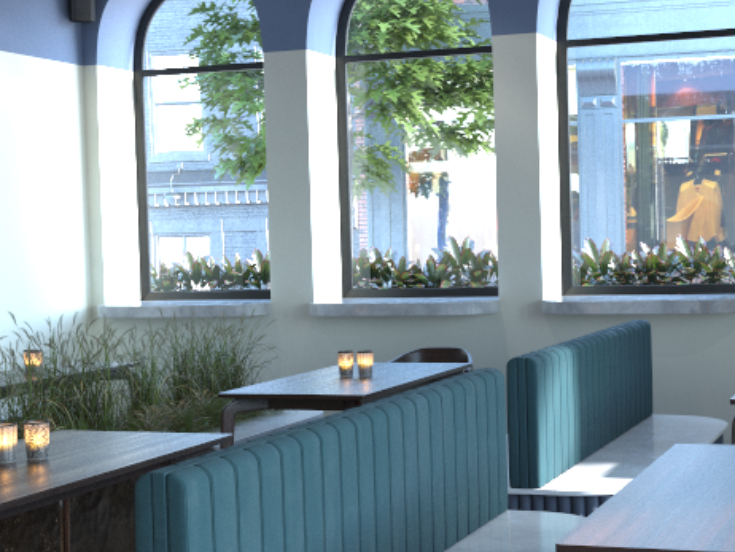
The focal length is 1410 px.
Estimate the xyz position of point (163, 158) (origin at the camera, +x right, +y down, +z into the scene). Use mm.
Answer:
(-1486, -860, 10462)

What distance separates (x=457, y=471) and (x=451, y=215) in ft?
17.4

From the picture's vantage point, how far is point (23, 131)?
9463 millimetres

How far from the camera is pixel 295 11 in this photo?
31.1 ft

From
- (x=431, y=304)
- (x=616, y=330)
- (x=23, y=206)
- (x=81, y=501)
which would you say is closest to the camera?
(x=81, y=501)

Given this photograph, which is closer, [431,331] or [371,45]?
[431,331]

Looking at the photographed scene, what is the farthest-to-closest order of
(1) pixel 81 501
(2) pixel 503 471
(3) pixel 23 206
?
1. (3) pixel 23 206
2. (1) pixel 81 501
3. (2) pixel 503 471

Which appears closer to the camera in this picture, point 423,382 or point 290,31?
point 423,382

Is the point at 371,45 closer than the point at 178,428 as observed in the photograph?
No

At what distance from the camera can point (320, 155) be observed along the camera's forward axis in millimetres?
9632

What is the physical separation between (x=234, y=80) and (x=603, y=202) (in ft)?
9.35

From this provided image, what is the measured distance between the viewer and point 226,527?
303cm

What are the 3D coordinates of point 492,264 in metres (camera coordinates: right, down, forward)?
(0.85, -0.08, 9.52)

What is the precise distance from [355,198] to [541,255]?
1.61 meters

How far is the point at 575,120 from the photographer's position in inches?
364

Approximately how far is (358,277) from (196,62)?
6.53 feet

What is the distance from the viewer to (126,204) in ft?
34.1

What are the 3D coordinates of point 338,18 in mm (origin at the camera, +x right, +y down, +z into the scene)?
(-200, -1789, 9845)

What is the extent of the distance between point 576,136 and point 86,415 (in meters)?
4.13

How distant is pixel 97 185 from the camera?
10.1m

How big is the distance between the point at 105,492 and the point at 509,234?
386 cm

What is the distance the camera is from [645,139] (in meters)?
9.08

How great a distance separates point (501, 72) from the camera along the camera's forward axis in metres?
8.92
